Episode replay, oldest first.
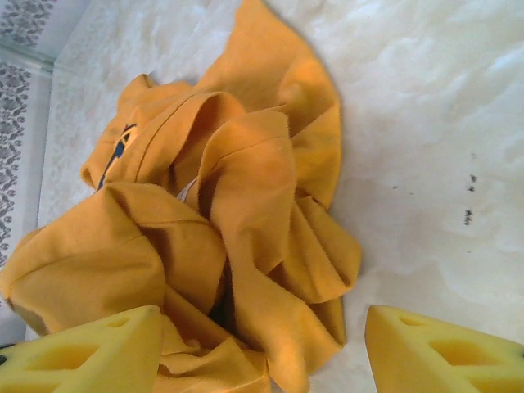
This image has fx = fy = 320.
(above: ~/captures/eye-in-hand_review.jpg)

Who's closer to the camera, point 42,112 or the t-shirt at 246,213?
the t-shirt at 246,213
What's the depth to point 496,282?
121mm
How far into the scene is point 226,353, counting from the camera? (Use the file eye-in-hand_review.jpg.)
140mm
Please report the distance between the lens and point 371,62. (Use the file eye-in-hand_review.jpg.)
170mm
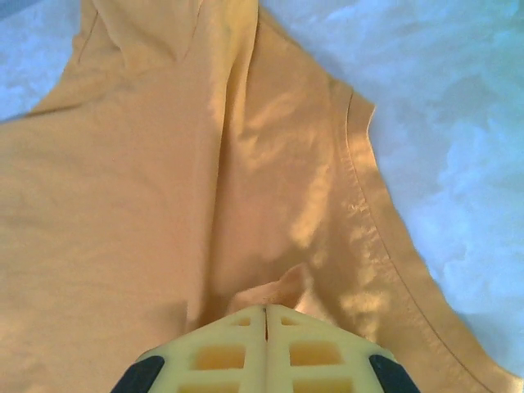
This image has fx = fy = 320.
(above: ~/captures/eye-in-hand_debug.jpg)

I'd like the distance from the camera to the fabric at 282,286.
217mm
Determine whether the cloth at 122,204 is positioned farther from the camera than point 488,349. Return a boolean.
true
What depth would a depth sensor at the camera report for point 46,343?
271mm
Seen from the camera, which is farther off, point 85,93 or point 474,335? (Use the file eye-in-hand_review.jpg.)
point 85,93
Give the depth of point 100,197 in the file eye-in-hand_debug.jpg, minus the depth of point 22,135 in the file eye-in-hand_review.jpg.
-474mm
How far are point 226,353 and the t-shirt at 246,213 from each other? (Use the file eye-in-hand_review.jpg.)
62mm
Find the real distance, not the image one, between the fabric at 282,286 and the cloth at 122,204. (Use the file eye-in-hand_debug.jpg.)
148mm
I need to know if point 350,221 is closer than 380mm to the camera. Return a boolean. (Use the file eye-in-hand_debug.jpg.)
true
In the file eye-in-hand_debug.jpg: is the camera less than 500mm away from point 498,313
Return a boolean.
true
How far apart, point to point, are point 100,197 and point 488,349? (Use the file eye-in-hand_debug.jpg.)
295mm
